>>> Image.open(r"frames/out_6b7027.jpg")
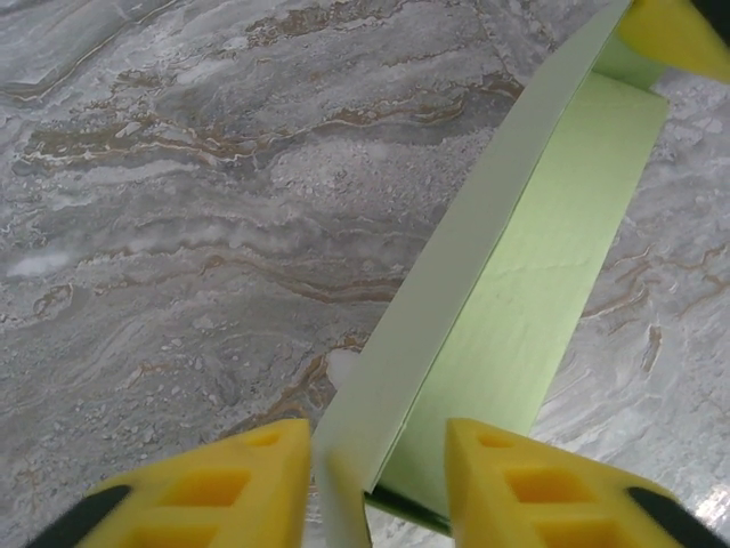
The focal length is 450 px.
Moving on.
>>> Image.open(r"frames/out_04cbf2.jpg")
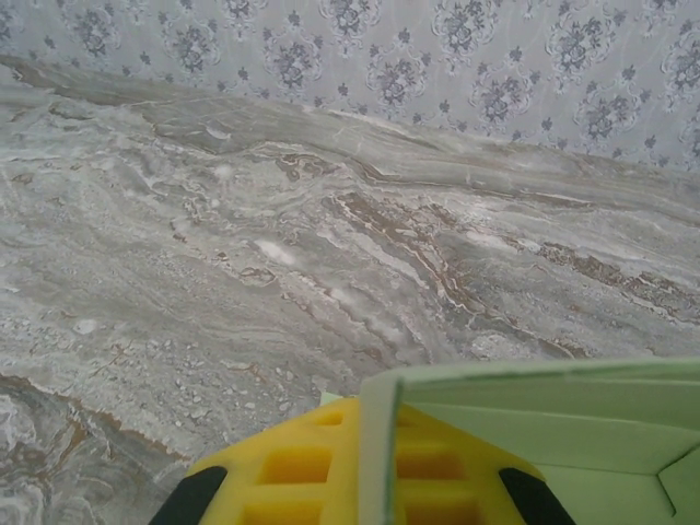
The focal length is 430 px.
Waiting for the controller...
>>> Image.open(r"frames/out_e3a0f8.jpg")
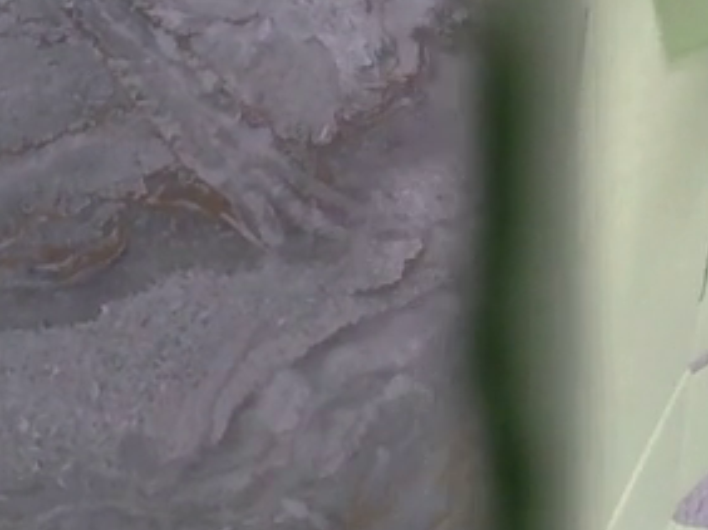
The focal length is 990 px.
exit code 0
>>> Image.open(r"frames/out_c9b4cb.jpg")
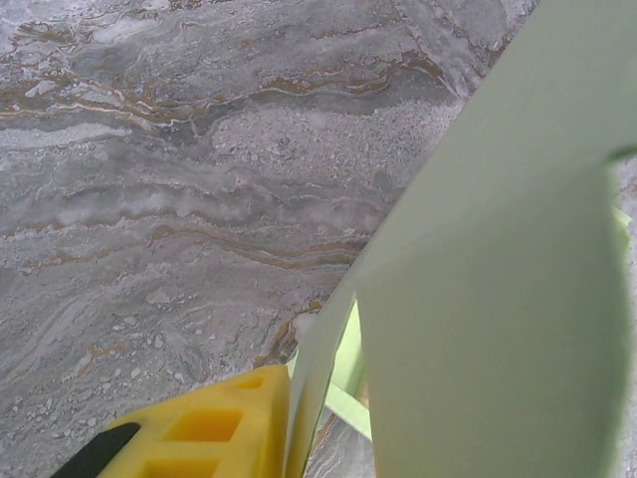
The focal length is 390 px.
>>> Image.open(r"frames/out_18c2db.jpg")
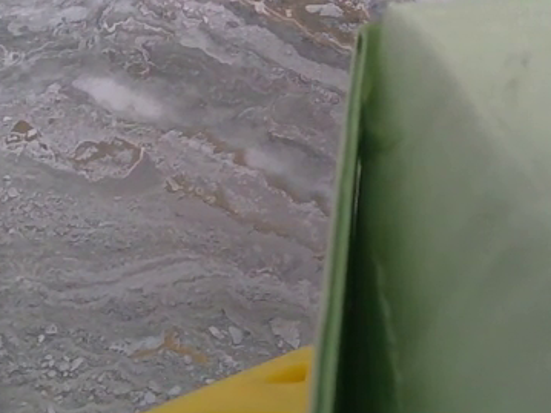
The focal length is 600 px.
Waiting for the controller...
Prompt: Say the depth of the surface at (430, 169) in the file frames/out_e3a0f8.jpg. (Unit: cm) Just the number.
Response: 41.8

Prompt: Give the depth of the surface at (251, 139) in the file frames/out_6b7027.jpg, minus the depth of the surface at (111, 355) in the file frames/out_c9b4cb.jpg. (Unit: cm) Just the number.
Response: 9.7

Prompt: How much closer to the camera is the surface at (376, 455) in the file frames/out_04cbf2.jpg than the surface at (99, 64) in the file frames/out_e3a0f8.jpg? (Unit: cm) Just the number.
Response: 32.8

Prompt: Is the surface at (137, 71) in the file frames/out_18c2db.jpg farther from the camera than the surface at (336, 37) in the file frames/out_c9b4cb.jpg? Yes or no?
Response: No

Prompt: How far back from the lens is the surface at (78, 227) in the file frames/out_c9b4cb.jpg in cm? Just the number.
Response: 19.4

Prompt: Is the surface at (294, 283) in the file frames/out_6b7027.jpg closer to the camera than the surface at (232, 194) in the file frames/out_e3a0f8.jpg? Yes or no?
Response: Yes

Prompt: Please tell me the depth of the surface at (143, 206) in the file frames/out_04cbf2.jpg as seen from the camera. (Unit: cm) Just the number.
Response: 30.5

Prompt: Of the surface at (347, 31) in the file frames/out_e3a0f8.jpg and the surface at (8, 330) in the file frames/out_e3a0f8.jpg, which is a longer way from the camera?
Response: surface at (347, 31) in the file frames/out_e3a0f8.jpg

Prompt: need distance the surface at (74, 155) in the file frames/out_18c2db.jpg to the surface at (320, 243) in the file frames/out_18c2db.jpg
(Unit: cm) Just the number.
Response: 8.8

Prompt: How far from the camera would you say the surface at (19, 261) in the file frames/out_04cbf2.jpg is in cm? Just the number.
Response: 25.0

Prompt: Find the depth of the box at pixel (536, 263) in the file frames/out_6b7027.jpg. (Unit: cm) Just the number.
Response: 12.5

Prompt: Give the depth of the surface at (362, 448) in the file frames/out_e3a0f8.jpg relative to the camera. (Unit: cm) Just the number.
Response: 33.4

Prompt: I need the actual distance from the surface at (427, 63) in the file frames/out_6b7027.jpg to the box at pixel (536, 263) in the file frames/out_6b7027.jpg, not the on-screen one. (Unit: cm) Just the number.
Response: 21.4

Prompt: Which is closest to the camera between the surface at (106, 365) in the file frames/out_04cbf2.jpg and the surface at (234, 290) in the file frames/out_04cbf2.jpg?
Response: surface at (106, 365) in the file frames/out_04cbf2.jpg

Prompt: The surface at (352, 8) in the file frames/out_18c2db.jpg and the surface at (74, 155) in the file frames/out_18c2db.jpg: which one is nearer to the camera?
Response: surface at (74, 155) in the file frames/out_18c2db.jpg

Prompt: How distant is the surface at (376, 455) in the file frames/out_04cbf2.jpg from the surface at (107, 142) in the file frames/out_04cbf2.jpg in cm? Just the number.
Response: 39.3

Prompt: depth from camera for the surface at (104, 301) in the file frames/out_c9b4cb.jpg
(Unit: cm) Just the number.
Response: 18.4

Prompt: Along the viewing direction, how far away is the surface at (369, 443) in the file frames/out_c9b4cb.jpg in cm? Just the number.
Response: 17.9

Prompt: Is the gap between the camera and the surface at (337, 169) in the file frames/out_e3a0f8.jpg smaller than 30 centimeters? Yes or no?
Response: No

